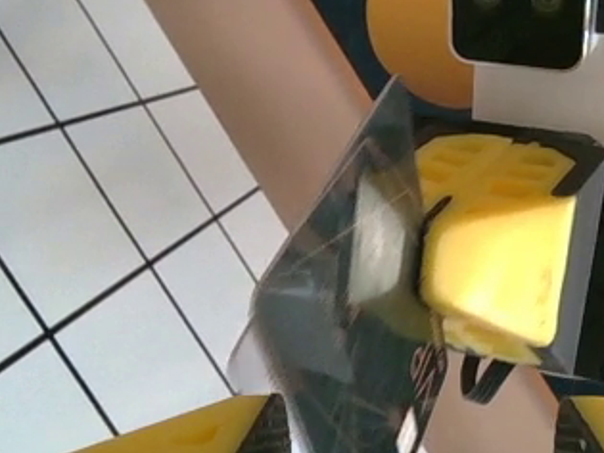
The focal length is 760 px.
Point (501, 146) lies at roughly 20cm from the camera.
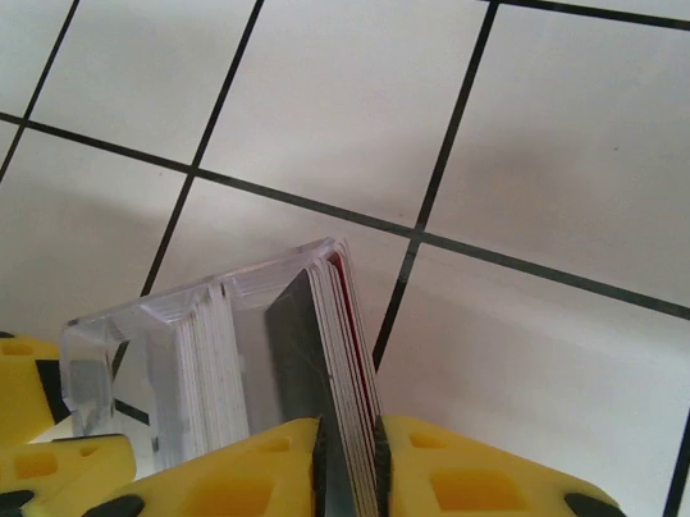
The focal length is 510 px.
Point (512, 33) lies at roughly 19cm from the camera.
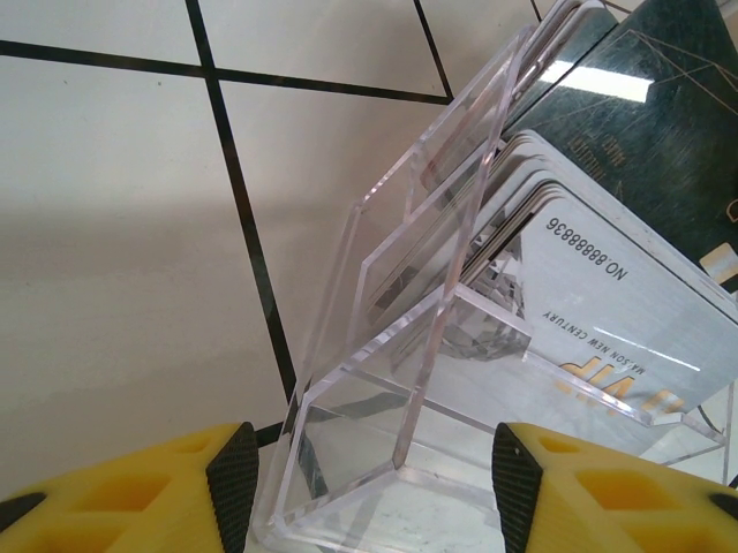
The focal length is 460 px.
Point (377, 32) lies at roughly 18cm from the camera.
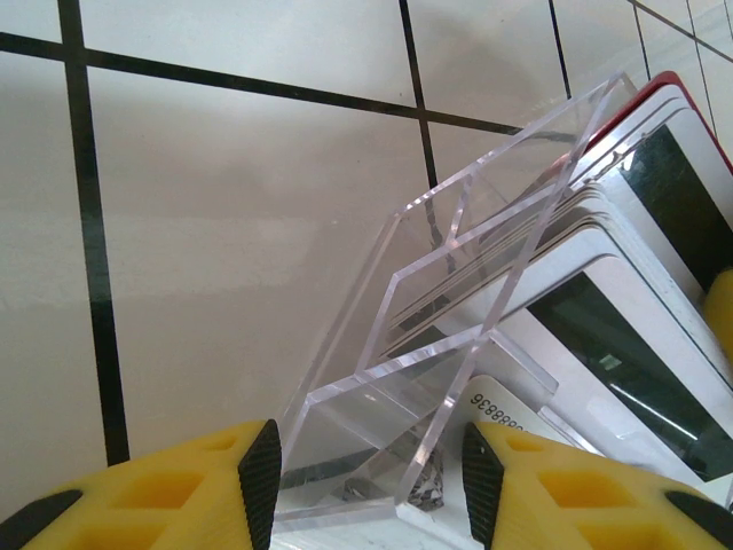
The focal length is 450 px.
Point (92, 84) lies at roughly 10cm from the camera.
